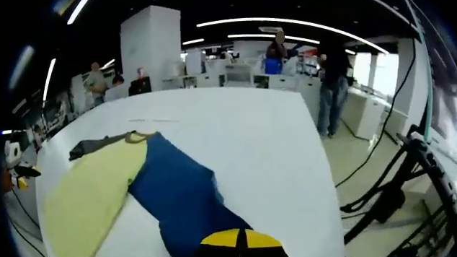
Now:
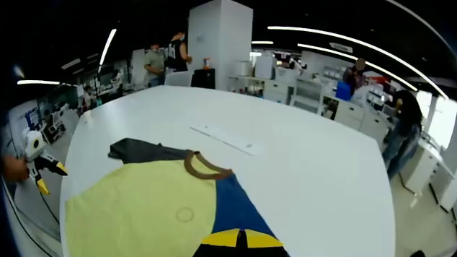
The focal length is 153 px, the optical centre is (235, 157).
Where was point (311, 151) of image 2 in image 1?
[226, 108]
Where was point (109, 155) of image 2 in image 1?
[70, 159]
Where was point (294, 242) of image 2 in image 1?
[207, 157]
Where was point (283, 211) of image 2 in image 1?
[197, 143]
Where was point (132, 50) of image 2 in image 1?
[71, 77]
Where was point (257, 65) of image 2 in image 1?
[187, 62]
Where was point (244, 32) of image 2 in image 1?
[174, 35]
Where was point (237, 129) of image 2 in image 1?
[165, 111]
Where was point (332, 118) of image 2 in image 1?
hidden
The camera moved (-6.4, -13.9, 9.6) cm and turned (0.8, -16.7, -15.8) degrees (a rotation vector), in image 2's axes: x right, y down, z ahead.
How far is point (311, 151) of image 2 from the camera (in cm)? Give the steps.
Match in image 1: (226, 108)
Lens distortion: too large to triangulate
Depth by eye ≈ 44.3 cm
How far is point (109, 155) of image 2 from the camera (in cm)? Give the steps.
Match in image 1: (70, 159)
Lens distortion: too large to triangulate
Depth by eye ≈ 38.5 cm
